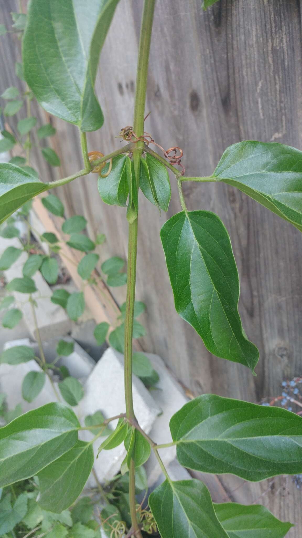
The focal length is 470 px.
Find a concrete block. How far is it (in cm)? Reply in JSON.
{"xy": [113, 405], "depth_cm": 61.2}
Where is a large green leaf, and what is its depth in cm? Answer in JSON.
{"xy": [207, 283], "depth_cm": 30.0}
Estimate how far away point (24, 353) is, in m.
0.647
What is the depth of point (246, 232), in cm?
43.6
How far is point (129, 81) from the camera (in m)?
0.520
